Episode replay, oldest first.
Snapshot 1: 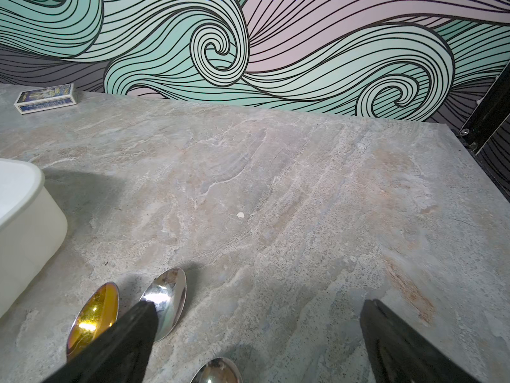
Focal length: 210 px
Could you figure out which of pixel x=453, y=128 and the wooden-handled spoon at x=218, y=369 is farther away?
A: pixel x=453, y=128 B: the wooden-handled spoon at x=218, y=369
A
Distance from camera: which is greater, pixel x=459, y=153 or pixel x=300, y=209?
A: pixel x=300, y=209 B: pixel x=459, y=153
B
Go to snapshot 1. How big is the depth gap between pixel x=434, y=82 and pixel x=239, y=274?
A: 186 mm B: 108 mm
A
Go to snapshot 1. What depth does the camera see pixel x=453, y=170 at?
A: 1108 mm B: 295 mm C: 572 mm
B
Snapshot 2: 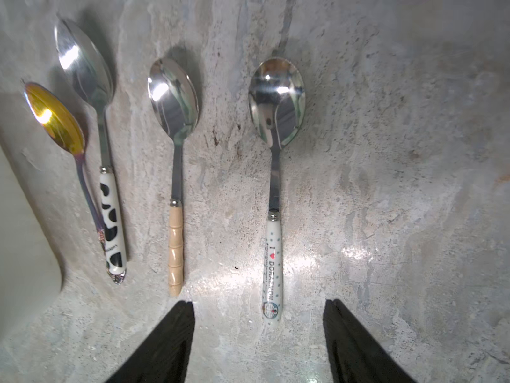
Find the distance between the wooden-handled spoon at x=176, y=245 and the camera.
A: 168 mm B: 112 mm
A
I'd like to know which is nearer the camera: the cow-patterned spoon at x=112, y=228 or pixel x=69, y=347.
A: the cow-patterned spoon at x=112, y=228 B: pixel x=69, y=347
A
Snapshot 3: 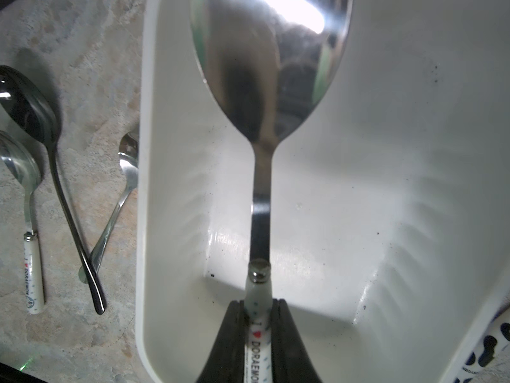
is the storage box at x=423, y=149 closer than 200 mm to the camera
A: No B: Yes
B
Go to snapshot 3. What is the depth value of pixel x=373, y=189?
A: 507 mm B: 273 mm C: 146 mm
C
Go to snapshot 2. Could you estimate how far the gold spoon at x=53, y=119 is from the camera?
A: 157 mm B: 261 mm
A
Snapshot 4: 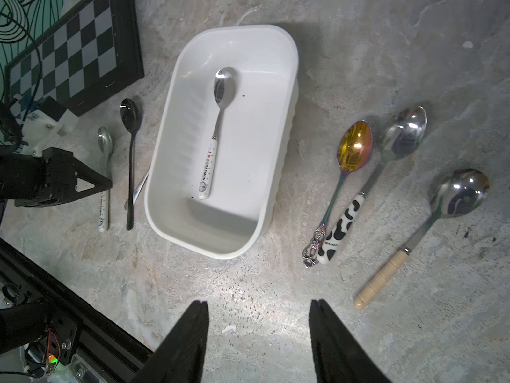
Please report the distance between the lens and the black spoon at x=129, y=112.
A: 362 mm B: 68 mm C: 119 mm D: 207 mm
A
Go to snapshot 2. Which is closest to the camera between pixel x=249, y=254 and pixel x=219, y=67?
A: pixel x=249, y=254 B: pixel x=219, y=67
B
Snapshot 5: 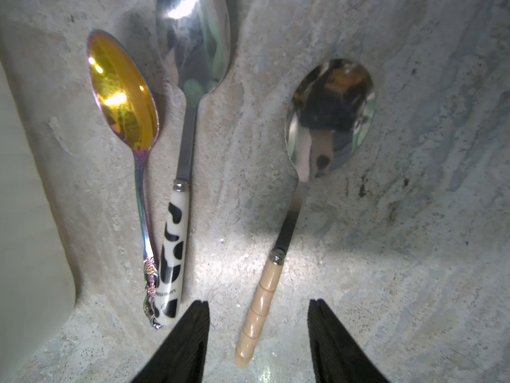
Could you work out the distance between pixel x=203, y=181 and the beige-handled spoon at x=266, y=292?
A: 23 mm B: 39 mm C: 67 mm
C
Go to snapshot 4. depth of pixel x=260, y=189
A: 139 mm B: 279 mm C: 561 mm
B
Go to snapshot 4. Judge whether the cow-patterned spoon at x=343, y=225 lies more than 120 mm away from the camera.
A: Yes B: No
A
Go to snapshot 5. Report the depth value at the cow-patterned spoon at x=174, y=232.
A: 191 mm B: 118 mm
B
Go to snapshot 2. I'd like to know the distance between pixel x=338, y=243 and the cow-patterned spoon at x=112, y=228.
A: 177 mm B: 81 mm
A
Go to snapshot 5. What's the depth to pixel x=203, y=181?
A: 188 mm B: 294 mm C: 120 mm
C
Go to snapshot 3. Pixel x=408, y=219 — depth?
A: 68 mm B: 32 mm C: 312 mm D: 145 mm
D
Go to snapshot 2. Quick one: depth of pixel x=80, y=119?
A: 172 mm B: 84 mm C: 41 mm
A
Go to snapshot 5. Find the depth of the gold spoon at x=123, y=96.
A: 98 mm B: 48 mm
A
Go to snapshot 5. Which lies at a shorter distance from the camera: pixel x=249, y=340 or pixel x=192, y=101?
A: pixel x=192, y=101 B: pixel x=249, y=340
A
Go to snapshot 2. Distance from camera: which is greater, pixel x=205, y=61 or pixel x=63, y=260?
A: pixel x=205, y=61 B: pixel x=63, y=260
B
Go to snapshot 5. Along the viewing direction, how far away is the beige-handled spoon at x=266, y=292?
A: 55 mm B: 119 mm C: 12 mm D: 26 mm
B
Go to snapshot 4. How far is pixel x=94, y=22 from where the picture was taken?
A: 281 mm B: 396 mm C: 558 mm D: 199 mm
B
